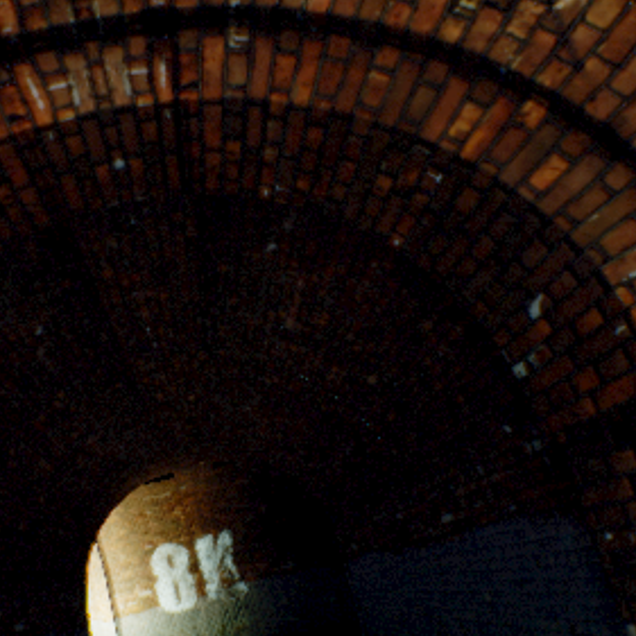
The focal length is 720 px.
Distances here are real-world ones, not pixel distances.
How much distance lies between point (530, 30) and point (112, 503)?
37.7ft

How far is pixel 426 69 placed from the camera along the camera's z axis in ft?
9.43

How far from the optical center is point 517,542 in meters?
5.52

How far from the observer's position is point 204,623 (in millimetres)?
15834

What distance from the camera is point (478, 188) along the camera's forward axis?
9.38 ft

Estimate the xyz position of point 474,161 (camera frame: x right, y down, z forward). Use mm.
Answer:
(545, -545, 2774)

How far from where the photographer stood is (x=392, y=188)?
3152 millimetres

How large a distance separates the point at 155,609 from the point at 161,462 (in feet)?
16.4

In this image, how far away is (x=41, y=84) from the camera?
2.77 m

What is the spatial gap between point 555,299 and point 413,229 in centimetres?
71

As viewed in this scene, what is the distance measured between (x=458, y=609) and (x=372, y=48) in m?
5.96

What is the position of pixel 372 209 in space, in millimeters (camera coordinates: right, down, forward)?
(220, -462, 3342)

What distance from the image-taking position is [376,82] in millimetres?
2877

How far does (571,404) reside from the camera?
9.95ft

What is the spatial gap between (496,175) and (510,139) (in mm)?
141

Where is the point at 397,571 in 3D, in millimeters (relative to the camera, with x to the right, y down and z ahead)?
(980, 3314, 9207)

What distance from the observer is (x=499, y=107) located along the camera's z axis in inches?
111
